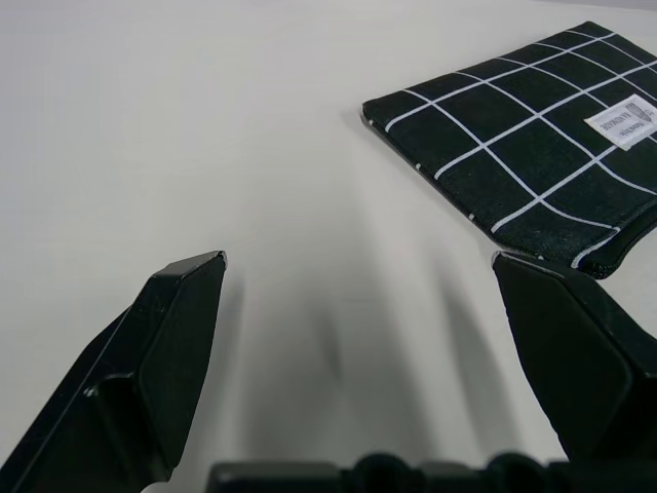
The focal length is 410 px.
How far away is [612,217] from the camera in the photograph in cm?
16.3

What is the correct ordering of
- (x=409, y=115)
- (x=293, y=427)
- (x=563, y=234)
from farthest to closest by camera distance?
1. (x=409, y=115)
2. (x=563, y=234)
3. (x=293, y=427)

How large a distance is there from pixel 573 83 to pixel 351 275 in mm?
184

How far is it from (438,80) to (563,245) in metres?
0.12

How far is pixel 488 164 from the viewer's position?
0.18m

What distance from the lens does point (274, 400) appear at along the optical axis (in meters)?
0.12

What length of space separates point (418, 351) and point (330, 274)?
0.04 m

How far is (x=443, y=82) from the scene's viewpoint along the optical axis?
21.7 cm

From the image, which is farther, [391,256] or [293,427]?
[391,256]

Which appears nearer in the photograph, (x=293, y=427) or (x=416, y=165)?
(x=293, y=427)

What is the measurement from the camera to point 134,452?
0.06 m

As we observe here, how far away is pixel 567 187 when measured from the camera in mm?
173

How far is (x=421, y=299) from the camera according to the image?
0.15m

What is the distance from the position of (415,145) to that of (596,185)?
8.2cm

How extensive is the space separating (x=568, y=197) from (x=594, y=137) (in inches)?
2.06

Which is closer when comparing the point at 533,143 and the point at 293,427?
the point at 293,427

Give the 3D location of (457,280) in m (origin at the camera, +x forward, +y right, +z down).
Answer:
(0.155, 0.051, 0.014)

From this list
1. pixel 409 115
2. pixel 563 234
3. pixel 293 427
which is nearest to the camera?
pixel 293 427

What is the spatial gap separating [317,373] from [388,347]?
0.03m

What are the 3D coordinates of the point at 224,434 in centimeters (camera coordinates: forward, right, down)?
(11.3, -2.8, 5.4)

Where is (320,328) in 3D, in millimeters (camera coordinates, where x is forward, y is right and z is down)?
(136, -2, 28)

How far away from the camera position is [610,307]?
0.07m

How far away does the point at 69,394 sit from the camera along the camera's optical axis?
0.189ft
